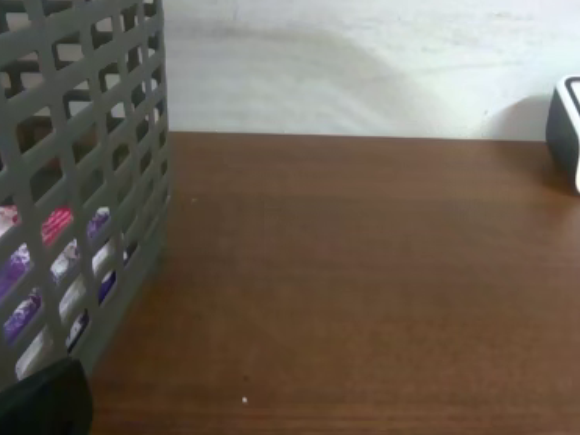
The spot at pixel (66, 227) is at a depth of 26.0 cm.
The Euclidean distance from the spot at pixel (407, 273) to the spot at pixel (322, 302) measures 7.4 cm.
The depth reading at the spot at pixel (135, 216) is 34.6 cm.
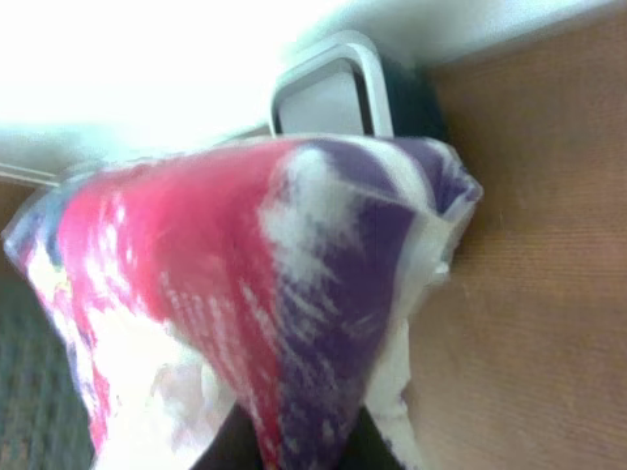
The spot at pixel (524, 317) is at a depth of 22.5 cm.
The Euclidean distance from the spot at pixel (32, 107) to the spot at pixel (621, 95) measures 52.9 cm.
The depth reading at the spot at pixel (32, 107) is 45.5 cm.
